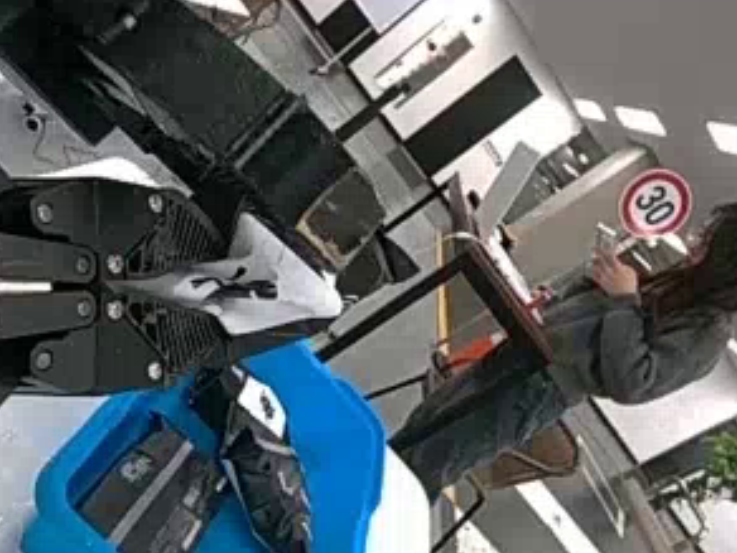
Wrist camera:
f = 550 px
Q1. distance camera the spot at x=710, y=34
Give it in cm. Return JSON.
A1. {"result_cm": 344.1}

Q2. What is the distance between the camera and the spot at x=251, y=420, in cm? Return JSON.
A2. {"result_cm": 46.9}

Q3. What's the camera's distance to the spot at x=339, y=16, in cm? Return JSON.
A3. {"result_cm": 620.2}

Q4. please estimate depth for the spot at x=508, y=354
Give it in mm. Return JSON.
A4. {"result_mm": 1421}

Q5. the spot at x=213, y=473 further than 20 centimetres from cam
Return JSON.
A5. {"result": true}

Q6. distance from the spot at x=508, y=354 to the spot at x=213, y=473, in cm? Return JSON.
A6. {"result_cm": 111.3}

